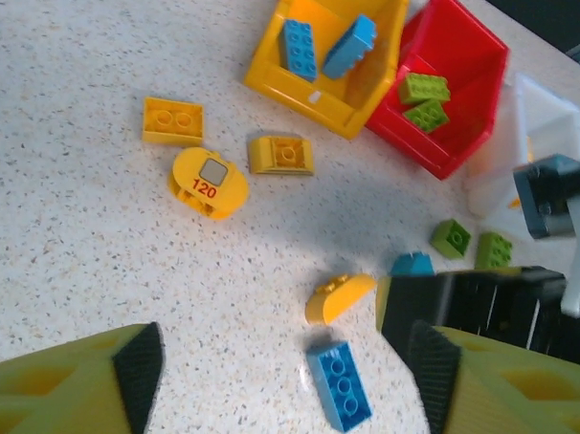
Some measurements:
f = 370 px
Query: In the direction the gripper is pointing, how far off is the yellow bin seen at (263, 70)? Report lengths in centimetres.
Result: roughly 28.1 centimetres
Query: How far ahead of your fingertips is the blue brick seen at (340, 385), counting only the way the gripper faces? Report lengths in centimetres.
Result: roughly 14.2 centimetres
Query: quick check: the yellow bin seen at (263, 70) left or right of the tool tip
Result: left
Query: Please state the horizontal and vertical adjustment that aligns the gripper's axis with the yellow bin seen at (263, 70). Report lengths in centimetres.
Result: left 2.3 centimetres / up 3.2 centimetres
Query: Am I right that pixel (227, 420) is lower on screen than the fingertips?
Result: yes
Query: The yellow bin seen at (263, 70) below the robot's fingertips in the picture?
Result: no
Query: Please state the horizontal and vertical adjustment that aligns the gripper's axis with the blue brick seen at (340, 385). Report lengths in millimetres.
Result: right 45 millimetres / down 201 millimetres
